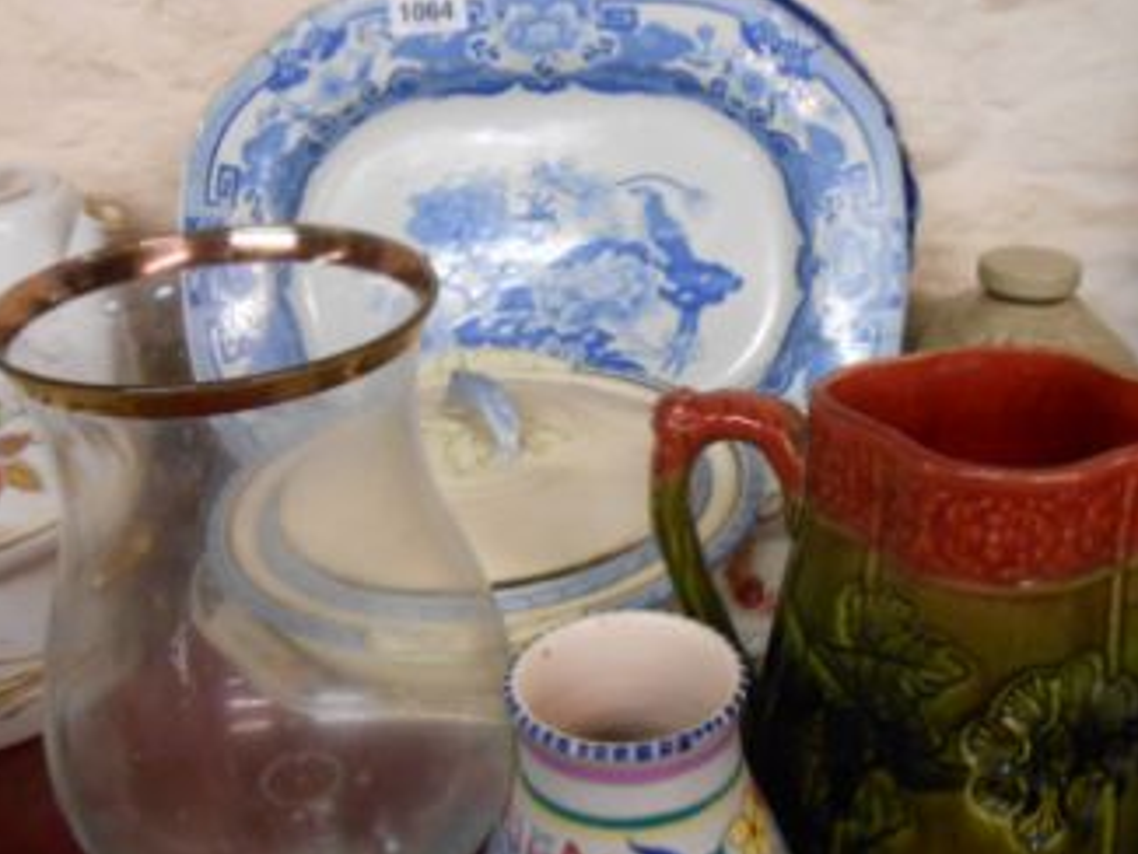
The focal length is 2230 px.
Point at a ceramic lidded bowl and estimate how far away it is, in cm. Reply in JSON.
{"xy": [498, 491], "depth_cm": 90.4}
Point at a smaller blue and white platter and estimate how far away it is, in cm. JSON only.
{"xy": [583, 166], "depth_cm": 107.1}
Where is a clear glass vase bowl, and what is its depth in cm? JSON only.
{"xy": [267, 642], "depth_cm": 78.5}
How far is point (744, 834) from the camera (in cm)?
72.7
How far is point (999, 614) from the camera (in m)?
0.713
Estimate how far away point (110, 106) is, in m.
1.133
